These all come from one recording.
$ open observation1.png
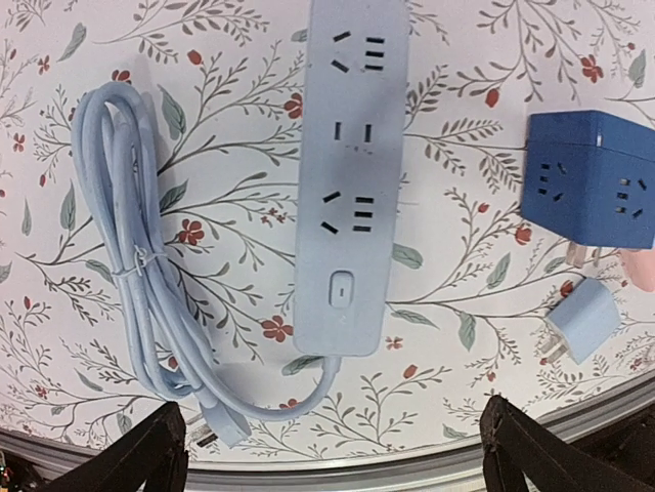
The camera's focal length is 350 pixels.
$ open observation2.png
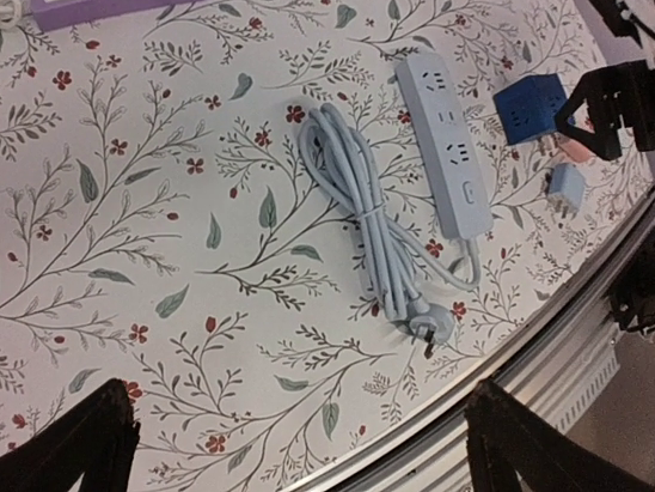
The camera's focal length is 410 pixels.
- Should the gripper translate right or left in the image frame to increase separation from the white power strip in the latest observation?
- left
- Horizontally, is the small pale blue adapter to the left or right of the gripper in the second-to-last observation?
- right
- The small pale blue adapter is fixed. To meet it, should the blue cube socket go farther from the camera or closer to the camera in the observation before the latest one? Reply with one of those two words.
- farther
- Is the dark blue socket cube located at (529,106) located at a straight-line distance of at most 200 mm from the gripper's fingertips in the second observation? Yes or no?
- no
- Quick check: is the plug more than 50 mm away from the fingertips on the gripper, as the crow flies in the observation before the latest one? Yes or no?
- yes
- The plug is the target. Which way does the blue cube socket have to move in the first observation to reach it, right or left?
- left
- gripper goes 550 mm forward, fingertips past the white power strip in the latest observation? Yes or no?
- yes
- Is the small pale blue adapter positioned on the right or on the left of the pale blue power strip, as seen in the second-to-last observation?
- right
